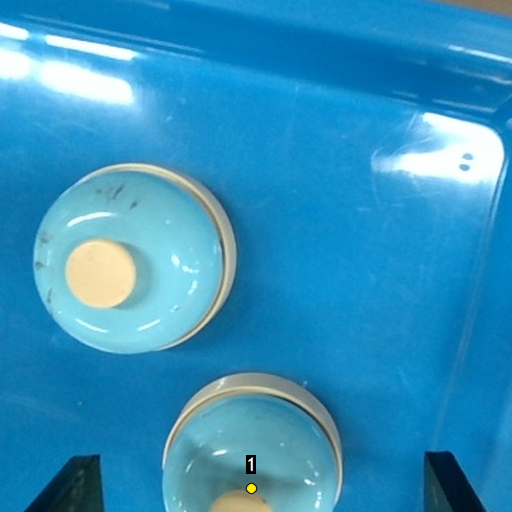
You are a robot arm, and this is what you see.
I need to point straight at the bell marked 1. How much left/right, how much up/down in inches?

Left by 0.1 in, down by 0.3 in

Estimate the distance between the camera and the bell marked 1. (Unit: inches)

Approx. 6.5 in

